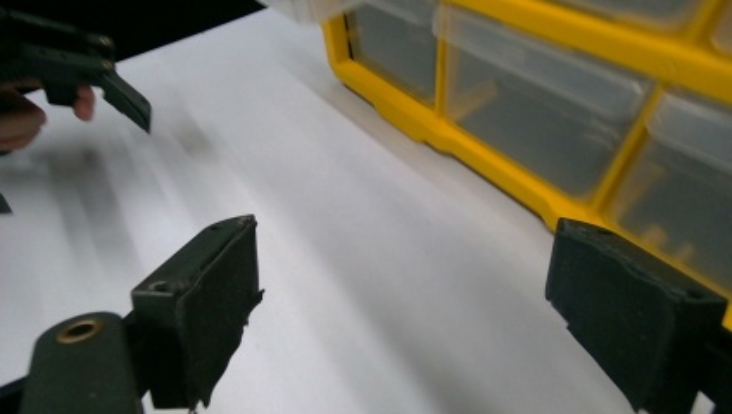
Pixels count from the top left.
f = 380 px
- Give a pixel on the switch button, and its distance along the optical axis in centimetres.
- not found
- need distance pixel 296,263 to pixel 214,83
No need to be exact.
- 26 centimeters
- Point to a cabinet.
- 536,112
